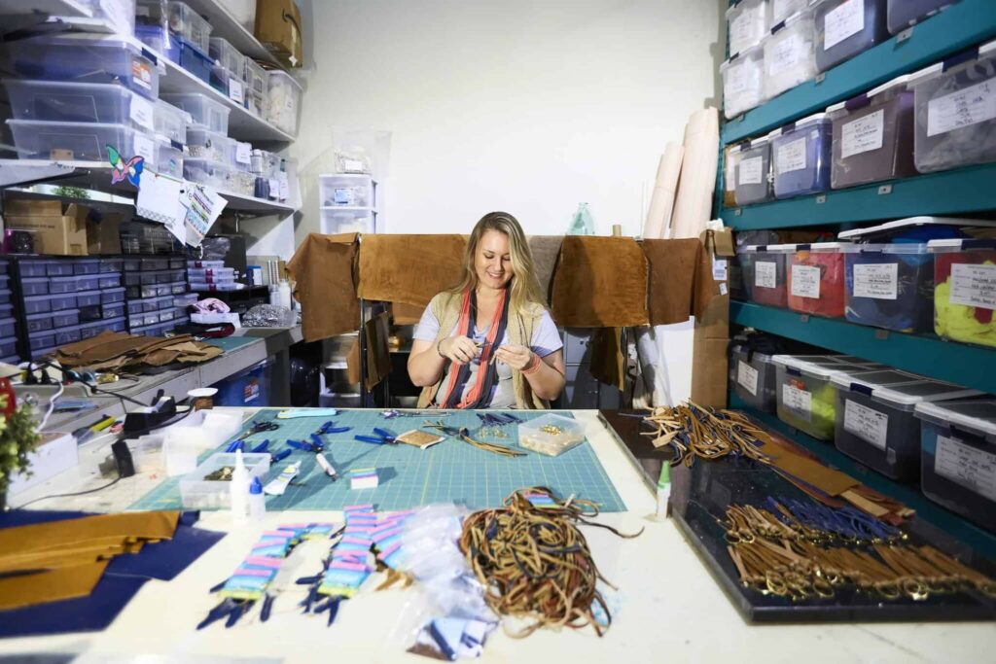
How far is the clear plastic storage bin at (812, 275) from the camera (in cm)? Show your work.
Endpoints: (817, 242), (817, 316)
True size ≈ 32.8 cm
Size in the image = 316 - 242 = 74 px
Focal length ≈ 510 px
Depth = focal length * true size / size in the image = 510 * 32.8 / 74 = 226.1 cm
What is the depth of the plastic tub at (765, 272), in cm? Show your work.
Endpoints: (769, 244), (769, 306)
True size ≈ 32.8 cm
Size in the image = 306 - 244 = 62 px
Depth = focal length * true size / size in the image = 510 * 32.8 / 62 = 269.8 cm
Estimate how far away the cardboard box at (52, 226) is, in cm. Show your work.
Endpoints: (5, 224), (87, 226)
True size ≈ 31.3 cm
Size in the image = sqrt((87 - 5)^2 + (226 - 224)^2) = 82 px
Depth = focal length * true size / size in the image = 510 * 31.3 / 82 = 194.7 cm
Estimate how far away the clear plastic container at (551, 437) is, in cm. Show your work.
Endpoints: (517, 435), (585, 435)
True size ≈ 19.6 cm
Size in the image = 585 - 517 = 68 px
Depth = focal length * true size / size in the image = 510 * 19.6 / 68 = 147.0 cm
